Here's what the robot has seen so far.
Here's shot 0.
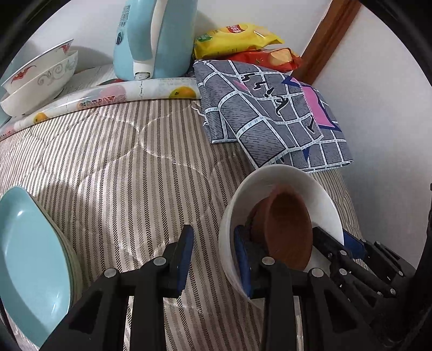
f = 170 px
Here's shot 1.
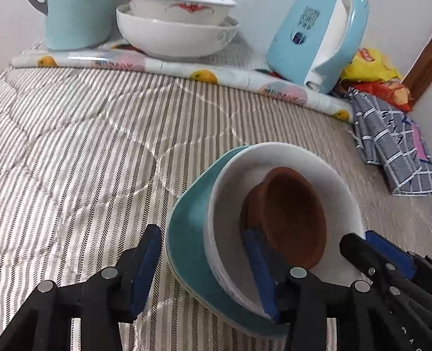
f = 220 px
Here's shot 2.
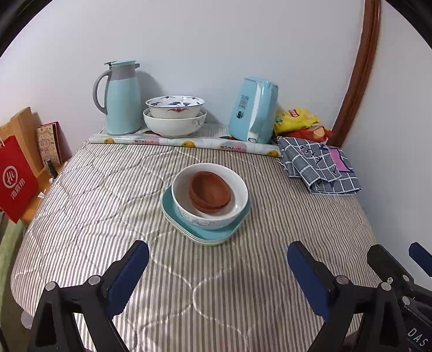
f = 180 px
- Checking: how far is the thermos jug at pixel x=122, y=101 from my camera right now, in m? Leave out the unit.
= 0.453
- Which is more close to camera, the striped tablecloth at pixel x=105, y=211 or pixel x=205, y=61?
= striped tablecloth at pixel x=105, y=211
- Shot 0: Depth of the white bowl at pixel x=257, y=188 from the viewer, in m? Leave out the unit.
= 0.131
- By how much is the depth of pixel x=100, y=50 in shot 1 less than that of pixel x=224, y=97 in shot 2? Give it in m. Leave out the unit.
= 0.342
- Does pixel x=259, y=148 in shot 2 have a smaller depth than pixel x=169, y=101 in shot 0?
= No
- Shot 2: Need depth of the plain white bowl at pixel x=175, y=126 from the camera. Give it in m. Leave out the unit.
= 0.456
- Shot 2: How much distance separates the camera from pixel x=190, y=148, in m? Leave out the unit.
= 0.496
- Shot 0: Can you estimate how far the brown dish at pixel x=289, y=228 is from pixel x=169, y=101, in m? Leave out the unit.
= 0.226
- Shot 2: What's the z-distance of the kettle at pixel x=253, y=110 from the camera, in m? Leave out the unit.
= 0.478
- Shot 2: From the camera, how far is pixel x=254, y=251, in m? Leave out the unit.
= 0.284
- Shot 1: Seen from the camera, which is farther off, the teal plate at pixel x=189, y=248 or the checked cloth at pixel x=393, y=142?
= checked cloth
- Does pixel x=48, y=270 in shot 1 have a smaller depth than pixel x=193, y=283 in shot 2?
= Yes
